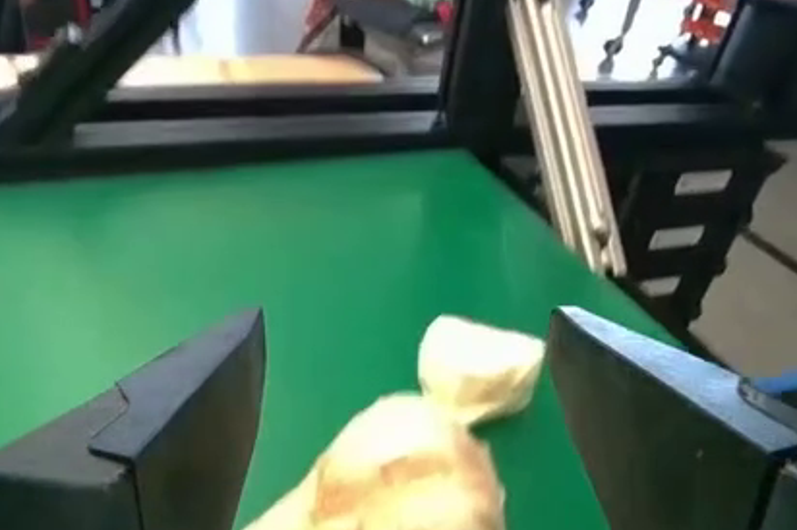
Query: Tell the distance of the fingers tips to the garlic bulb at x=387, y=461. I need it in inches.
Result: about 1.1 in
